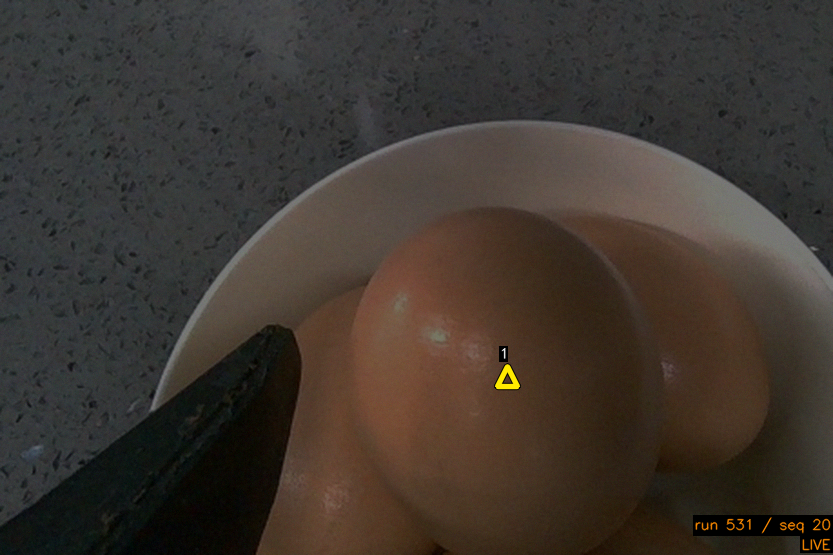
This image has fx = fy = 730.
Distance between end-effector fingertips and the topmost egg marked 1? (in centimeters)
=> Roughly 1.9 cm.
